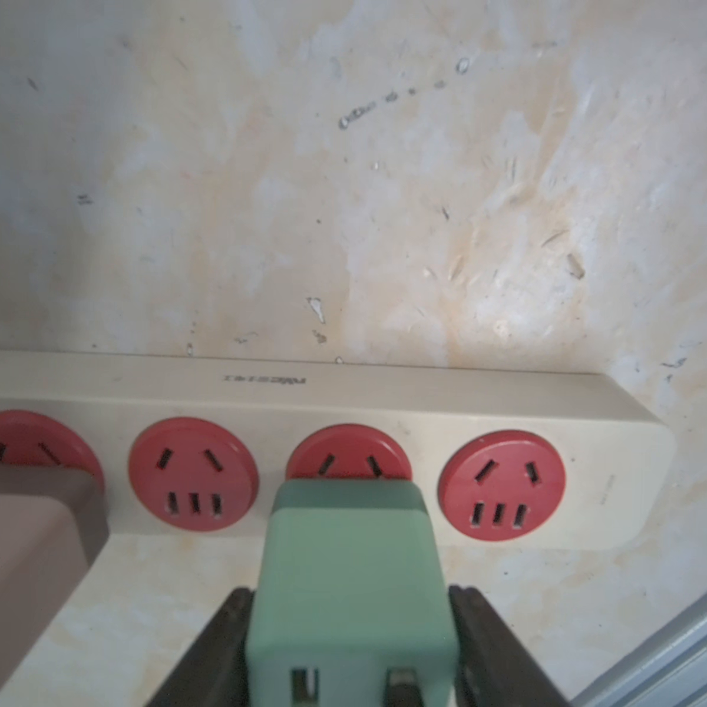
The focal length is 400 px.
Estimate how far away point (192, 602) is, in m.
0.18
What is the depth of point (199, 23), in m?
0.10
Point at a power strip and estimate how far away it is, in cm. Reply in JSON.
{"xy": [377, 392], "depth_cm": 11.4}
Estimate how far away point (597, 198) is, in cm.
11.3
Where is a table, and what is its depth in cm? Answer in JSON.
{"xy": [377, 182], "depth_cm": 11.1}
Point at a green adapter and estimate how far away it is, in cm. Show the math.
Pixel: (352, 568)
Edges: (255, 591), (448, 591)
Size in pixels = 448 - 255 = 193 px
True size ~ 3.9 cm
Distance from the camera = focal length * true size / size in pixels = 400 * 3.9 / 193 = 8.1 cm
